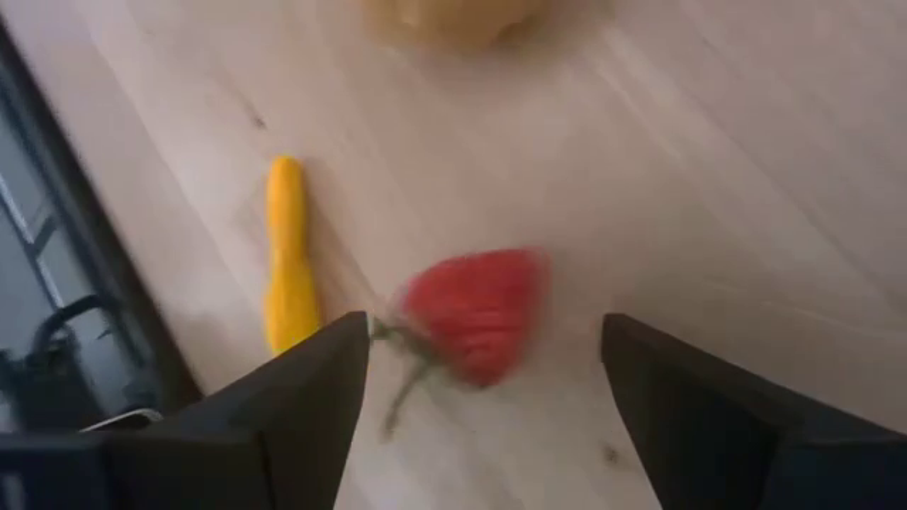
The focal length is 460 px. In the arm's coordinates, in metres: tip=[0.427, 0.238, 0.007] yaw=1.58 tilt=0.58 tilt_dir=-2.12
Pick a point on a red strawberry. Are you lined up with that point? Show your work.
Red strawberry: pixel (475, 312)
Where the gripper would land: (498, 327)
Gap right in the image ~ -0.005 m
Gap up in the image ~ 0.003 m
Image right, in the arm's axes = (cos(yaw), sin(yaw)) = (cos(1.58), sin(1.58)) = (-0.009, 1.000)
Image up, in the arm's axes = (-sin(yaw), cos(yaw)) = (-1.000, -0.009)
Move = gap right * image right + gap up * image up = -0.005 * (-0.009, 1.000) + 0.003 * (-1.000, -0.009) = (-0.003, -0.005) m
Target = tip + move = (0.427, 0.238) + (-0.003, -0.005) = (0.424, 0.233) m
Length of the move = sqrt((-0.003)**2 + (-0.005)**2) = 0.006 m
Lined up (within 0.02 m)? 0.006 < 0.02, so yes
